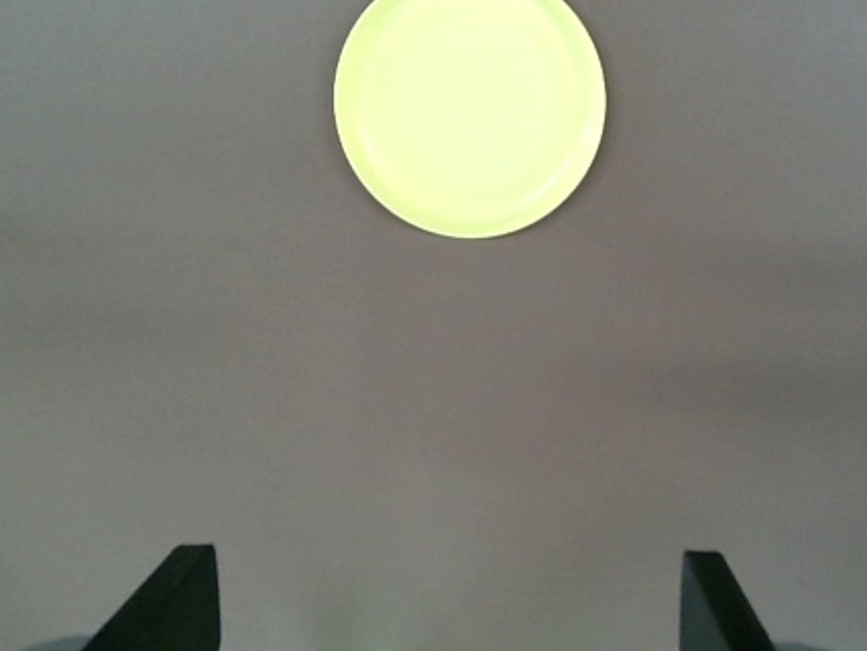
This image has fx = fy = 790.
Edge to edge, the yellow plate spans 187 millimeters.
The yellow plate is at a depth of 546 millimeters.
